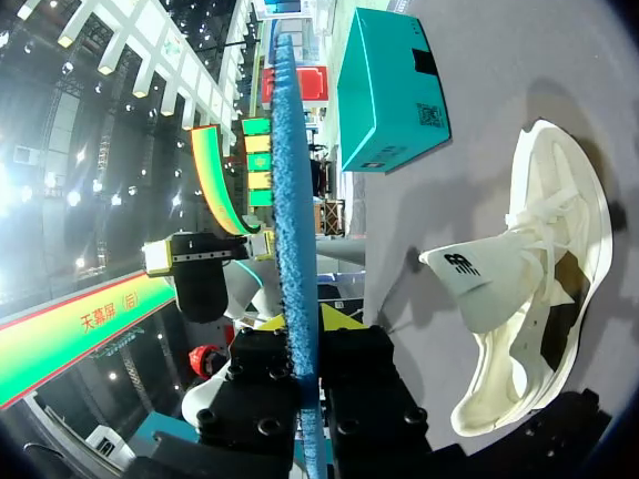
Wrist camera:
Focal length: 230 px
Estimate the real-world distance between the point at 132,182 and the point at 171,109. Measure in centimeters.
257.9 centimeters
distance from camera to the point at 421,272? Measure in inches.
19.0 inches
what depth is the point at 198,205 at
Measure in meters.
7.345 meters
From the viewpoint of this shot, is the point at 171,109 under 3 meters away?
no
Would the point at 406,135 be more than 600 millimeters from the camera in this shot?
no
